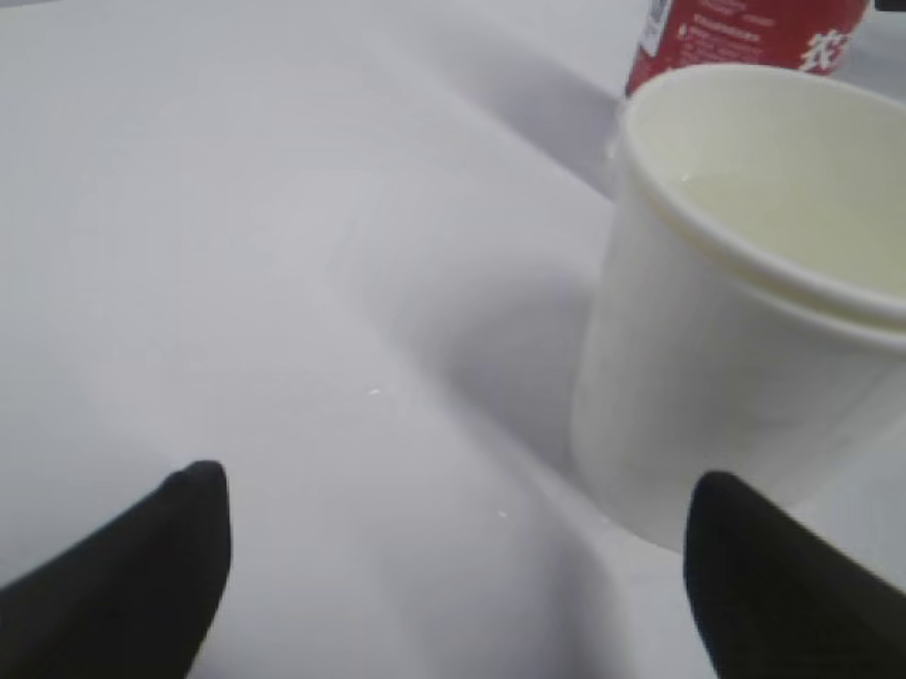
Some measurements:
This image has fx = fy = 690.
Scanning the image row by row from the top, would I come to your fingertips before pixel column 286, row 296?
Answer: no
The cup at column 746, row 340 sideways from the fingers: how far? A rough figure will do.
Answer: 2 in to the right
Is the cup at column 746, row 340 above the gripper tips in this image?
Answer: yes
